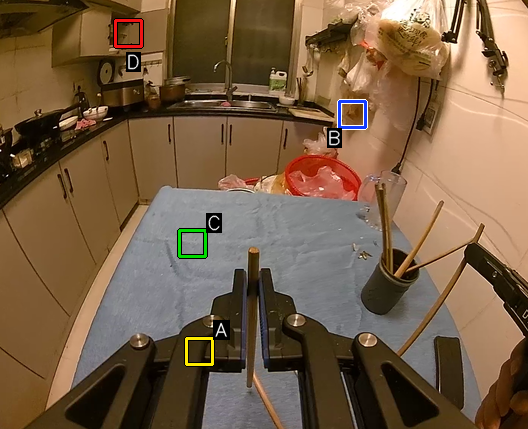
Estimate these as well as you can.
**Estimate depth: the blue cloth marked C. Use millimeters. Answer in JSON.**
{"value_mm": 462}

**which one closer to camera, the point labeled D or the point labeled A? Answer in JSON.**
{"value": "point labeled A"}

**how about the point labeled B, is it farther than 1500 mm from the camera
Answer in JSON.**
{"value": false}

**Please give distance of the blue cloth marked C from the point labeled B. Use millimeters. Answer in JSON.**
{"value_mm": 1017}

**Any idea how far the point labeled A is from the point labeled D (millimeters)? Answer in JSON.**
{"value_mm": 2360}

